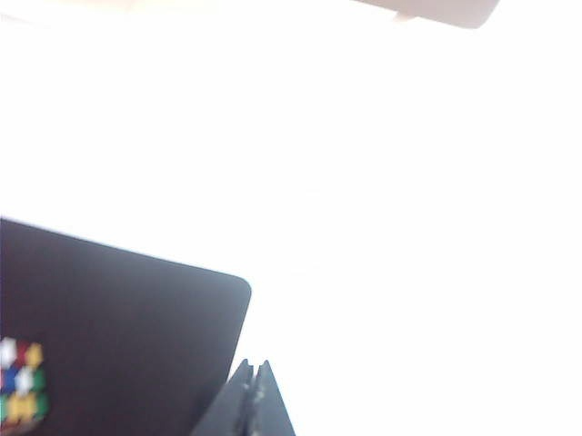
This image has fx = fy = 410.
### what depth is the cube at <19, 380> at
319 millimeters.

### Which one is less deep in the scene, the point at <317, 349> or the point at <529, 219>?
The point at <317, 349>.

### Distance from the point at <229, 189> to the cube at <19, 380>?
238 millimeters.

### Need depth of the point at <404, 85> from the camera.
493 millimeters.

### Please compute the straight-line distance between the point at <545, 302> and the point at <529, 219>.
86 millimeters.

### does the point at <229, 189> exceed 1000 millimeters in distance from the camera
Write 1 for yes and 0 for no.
0

